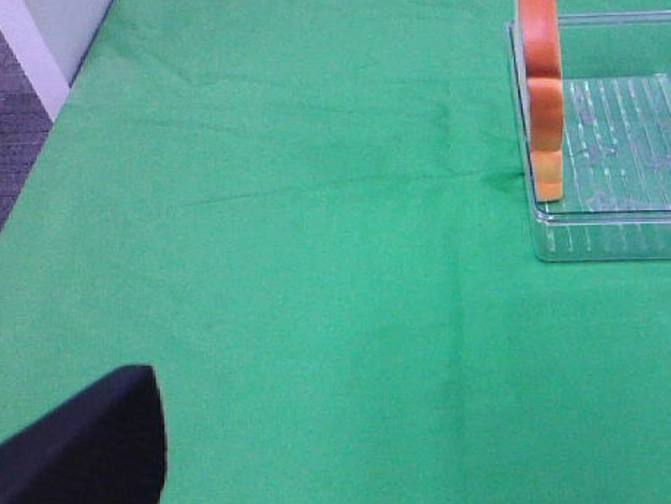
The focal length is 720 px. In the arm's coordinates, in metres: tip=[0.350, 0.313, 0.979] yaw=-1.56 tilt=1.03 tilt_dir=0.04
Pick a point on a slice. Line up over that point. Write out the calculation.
Slice: pixel (539, 69)
Going straight down, the gripper lands: below the picture
Offset right in the picture: about 0.060 m
Offset up in the picture: about 0.261 m
Picture right, in the arm's axes = (cos(yaw), sin(yaw)) = (cos(-1.56), sin(-1.56)) = (0.011, -1.000)
Picture up, in the arm's axes = (-sin(yaw), cos(yaw)) = (1.000, 0.011)
Move = offset right * picture right + offset up * picture up = 0.060 * (0.011, -1.000) + 0.261 * (1.000, 0.011) = (0.262, -0.057) m
New position = tip + move = (0.350, 0.313) + (0.262, -0.057) = (0.612, 0.256) m
Length of the move = sqrt(0.262^2 + (-0.057)^2) = 0.268 m
Already lined up (within 0.02 m)? 0.268 >= 0.02, so no
